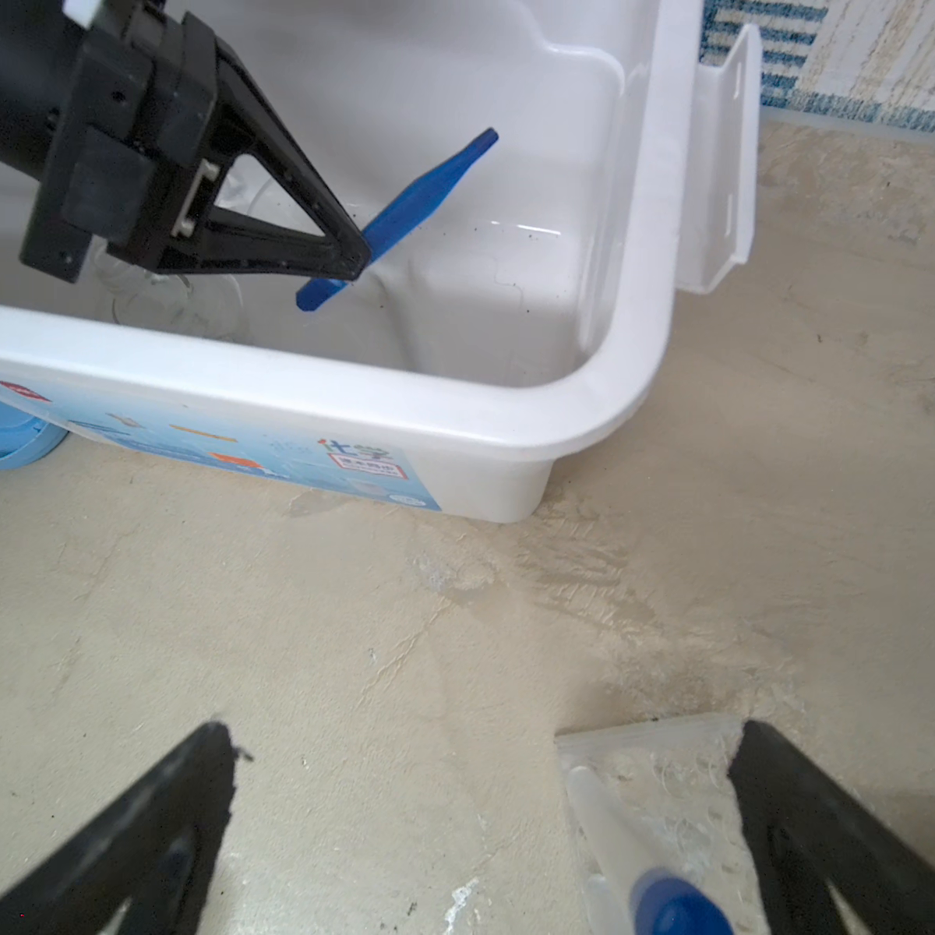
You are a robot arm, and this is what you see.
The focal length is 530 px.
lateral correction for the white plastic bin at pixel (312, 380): left: 37 millimetres
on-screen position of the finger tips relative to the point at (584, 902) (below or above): above
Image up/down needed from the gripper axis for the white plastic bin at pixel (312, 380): up
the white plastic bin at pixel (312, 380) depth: 120 millimetres
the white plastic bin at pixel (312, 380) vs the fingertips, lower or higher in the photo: higher
